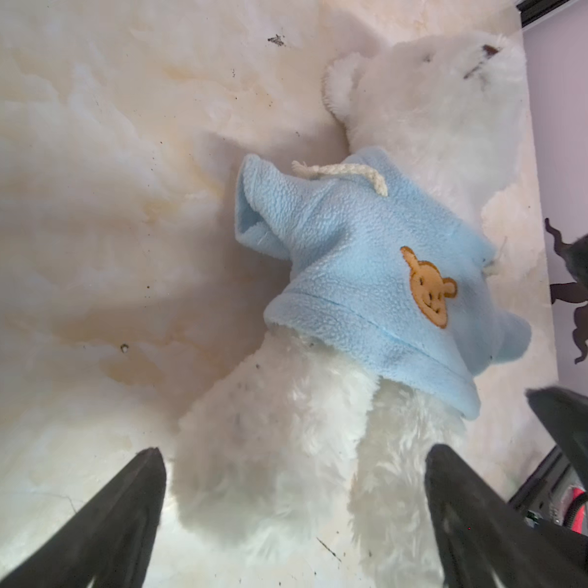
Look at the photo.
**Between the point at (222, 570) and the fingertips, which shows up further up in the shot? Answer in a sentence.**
The fingertips are further up in the shot.

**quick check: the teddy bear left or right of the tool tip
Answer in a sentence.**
To bring the tool in line with the teddy bear, nudge it right.

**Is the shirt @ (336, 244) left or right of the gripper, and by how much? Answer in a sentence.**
Seen from the wrist camera, the shirt is offset from the fingertips by 0.022 meters to the right.

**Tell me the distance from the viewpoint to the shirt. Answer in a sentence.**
From where the picture was taken, the shirt is about 0.147 meters away.

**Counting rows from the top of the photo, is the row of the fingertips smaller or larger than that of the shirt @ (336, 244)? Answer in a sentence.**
The row number is larger for the fingertips.

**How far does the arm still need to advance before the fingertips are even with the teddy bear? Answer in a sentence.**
For the fingertips to be even with the teddy bear, the arm must advance 0.150 meters.

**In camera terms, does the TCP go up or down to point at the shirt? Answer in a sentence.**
The gripper, to aim squarely at the shirt, must move in the image up.

